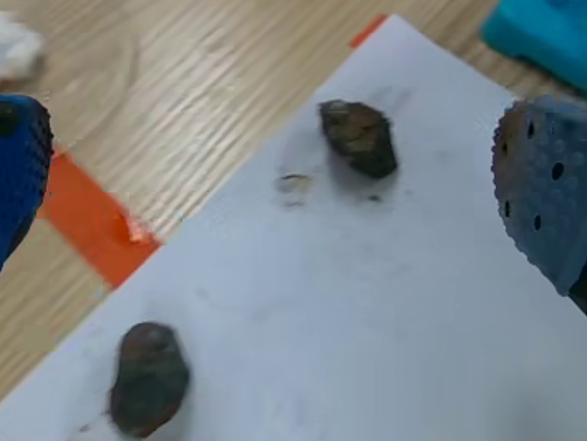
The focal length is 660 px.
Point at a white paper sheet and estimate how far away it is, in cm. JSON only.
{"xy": [387, 360], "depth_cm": 17.7}
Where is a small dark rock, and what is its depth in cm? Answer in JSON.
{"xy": [151, 382], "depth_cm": 16.3}
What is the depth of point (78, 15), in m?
0.25
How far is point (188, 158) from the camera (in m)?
0.22
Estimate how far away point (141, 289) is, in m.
0.19
